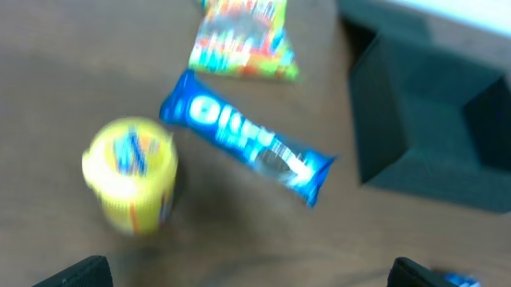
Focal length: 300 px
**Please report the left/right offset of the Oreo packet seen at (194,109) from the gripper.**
Estimate: 5.1 cm to the left.

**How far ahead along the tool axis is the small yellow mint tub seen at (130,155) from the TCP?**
10.1 cm ahead.

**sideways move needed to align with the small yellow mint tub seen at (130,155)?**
I'd say 7.3 cm to the left.

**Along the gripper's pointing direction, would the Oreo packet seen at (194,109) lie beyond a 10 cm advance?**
Yes

